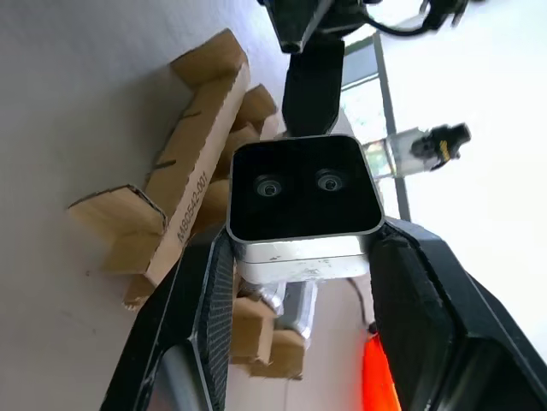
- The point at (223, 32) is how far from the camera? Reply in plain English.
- The point at (223, 32) sits 21.8 cm from the camera.
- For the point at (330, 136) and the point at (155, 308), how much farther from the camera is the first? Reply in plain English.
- Relative to the point at (155, 308), the point at (330, 136) is further back by 5.0 cm.
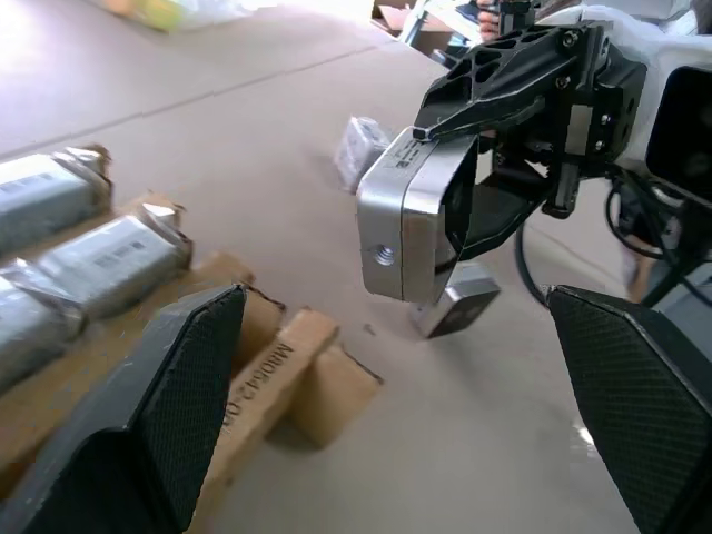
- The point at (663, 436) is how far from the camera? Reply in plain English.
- The point at (663, 436) sits 6.4 cm from the camera.
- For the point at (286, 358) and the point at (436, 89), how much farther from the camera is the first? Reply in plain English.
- Relative to the point at (436, 89), the point at (286, 358) is further back by 3.3 cm.
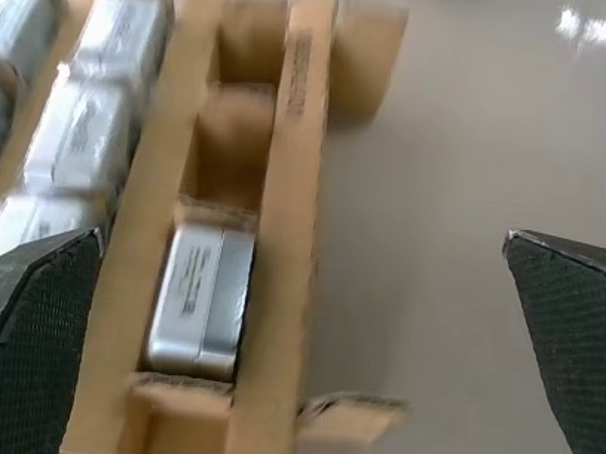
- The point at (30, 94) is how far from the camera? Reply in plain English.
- The point at (30, 94) sits 19.5 cm from the camera.
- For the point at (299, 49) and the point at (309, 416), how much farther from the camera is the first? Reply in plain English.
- Relative to the point at (309, 416), the point at (299, 49) is further back by 5.9 cm.
